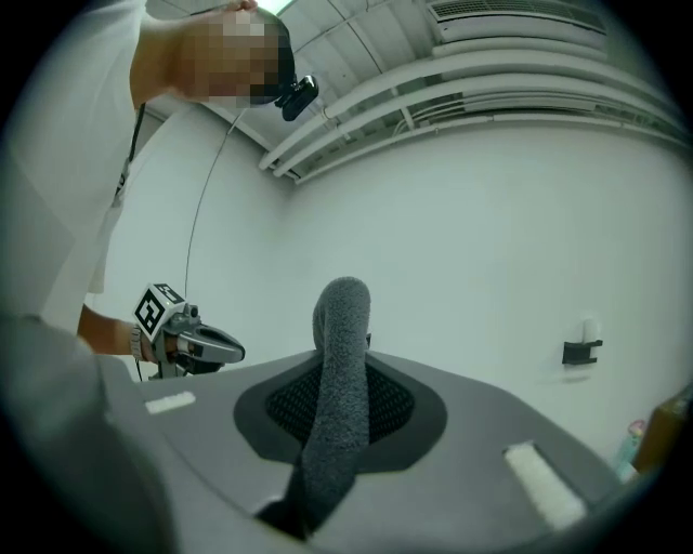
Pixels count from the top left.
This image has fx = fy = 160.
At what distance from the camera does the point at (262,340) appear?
1.42 m

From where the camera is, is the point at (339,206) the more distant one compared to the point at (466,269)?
yes

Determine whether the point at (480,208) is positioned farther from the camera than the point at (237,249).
no

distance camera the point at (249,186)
1.42 m

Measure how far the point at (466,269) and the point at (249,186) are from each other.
1.96 m

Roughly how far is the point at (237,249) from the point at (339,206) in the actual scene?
1.02 m

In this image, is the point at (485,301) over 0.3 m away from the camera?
yes

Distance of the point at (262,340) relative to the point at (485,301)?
1.75 m

